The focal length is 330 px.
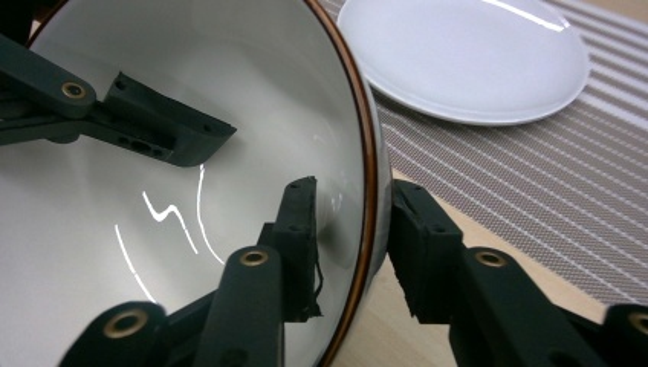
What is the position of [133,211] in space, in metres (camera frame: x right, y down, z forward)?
(-0.096, 0.014, 0.167)

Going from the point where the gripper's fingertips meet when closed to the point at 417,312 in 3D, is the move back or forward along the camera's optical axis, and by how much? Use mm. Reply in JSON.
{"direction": "back", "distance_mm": 35}

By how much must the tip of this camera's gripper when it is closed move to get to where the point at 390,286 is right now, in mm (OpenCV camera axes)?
(27, 49, 66)

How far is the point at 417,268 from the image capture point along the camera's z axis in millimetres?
75

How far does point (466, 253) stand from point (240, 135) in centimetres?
12.1

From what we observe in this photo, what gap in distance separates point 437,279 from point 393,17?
29.0cm

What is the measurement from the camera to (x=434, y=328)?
16.7 cm

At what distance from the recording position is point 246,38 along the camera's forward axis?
4.84 inches

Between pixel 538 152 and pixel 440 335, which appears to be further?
pixel 538 152

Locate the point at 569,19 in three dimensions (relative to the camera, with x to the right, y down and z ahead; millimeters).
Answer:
(240, -160, 321)

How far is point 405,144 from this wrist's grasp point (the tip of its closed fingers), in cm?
13.2

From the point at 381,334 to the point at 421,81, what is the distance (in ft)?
0.608

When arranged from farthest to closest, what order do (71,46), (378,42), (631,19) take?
(631,19) → (378,42) → (71,46)

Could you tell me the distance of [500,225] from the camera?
0.652 feet

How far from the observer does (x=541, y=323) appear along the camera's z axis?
52 millimetres

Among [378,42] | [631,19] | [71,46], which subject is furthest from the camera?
[631,19]

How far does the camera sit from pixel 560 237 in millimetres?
195

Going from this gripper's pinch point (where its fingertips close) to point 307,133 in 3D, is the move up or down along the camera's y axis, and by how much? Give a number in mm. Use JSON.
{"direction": "up", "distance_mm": 27}

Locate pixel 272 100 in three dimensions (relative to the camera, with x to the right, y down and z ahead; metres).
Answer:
(-0.021, -0.035, 0.141)

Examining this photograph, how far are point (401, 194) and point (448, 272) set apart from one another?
2.5 centimetres

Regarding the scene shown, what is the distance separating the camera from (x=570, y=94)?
9.40 inches

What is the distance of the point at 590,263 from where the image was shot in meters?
0.187

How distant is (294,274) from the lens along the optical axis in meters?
0.074

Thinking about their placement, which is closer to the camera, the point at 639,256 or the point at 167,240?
the point at 167,240

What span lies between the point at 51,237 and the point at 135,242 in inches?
1.32

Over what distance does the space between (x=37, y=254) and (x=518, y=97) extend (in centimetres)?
30.4
